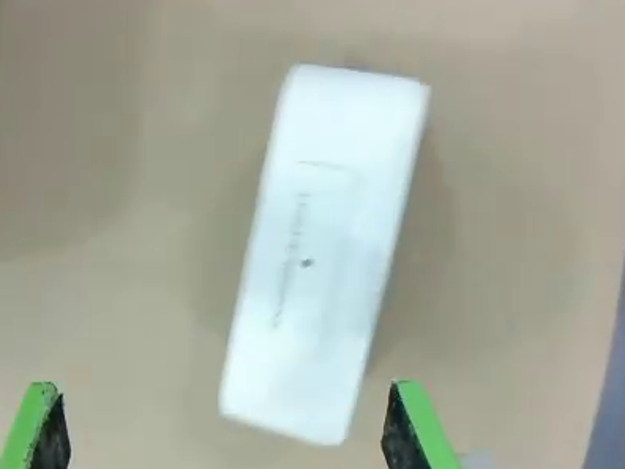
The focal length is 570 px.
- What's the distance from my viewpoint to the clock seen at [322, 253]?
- I'd say 184 mm.
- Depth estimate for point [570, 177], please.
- Approximately 250 mm.
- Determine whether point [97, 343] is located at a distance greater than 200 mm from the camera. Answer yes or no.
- yes
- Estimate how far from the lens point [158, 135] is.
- About 269 mm from the camera.
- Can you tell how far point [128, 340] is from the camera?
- I'd say 277 mm.
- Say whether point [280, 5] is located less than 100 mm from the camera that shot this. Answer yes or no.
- no
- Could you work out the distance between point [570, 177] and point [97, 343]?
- I'd say 248 mm.
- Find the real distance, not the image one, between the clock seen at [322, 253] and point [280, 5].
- roughly 138 mm
